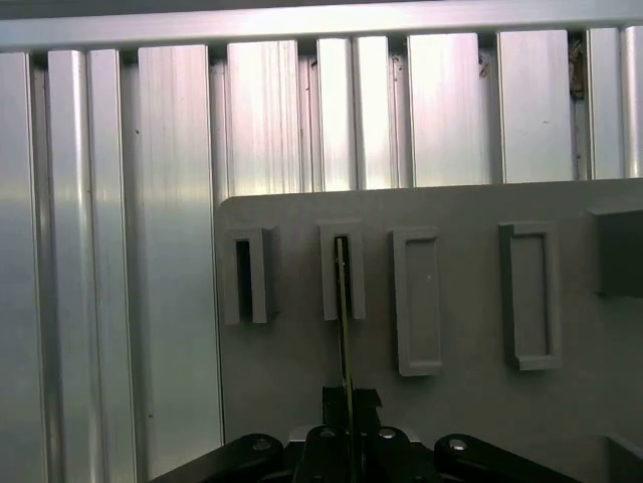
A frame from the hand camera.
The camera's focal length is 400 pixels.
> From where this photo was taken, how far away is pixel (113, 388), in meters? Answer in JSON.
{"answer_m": 0.176}
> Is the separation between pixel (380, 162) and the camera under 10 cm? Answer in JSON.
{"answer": false}
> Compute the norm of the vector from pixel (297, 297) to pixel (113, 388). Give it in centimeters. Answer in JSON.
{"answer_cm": 9.4}
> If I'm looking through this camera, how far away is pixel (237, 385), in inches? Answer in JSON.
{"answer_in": 6.7}
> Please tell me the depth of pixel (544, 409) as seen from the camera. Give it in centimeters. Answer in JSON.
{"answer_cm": 16.7}
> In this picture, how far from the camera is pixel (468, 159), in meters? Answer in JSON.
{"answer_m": 0.174}
